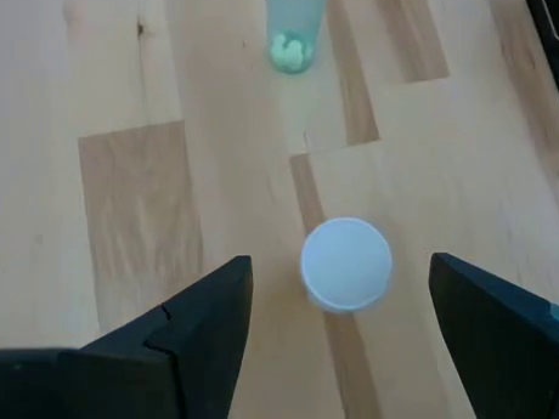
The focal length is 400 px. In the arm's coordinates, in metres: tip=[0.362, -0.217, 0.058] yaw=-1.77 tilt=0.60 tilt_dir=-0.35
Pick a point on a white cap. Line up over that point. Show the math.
White cap: pixel (345, 253)
Going straight down, the gripper lands at: (339, 273)
Gap right in the image ~ 0.002 m
Gap up in the image ~ 0.006 m
Image right, in the arm's axes = (cos(yaw), sin(yaw)) = (cos(-1.77), sin(-1.77)) = (-0.198, -0.980)
Image up, in the arm's axes = (-sin(yaw), cos(yaw)) = (0.980, -0.198)
Move = gap right * image right + gap up * image up = 0.002 * (-0.198, -0.980) + 0.006 * (0.980, -0.198) = (0.005, -0.003) m
Target = tip + move = (0.362, -0.217) + (0.005, -0.003) = (0.367, -0.220) m
Length of the move = sqrt(0.005**2 + (-0.003)**2) = 0.006 m
Lined up before the move (within 0.02 m)? 0.006 < 0.02, so yes
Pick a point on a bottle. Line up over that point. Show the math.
Bottle: pixel (308, 1)
Going straight down, the gripper lands at: (339, 273)
Gap right in the image ~ -0.008 m
Gap up in the image ~ 0.098 m
Image right, in the arm's axes = (cos(yaw), sin(yaw)) = (cos(-1.77), sin(-1.77)) = (-0.198, -0.980)
Image up, in the arm's axes = (-sin(yaw), cos(yaw)) = (0.980, -0.198)
Move = gap right * image right + gap up * image up = -0.008 * (-0.198, -0.980) + 0.098 * (0.980, -0.198) = (0.098, -0.012) m
Target = tip + move = (0.362, -0.217) + (0.098, -0.012) = (0.460, -0.229) m
Length of the move = sqrt(0.098**2 + (-0.012)**2) = 0.099 m
Lined up before the move (within 0.02 m)? 0.099 >= 0.02, so no
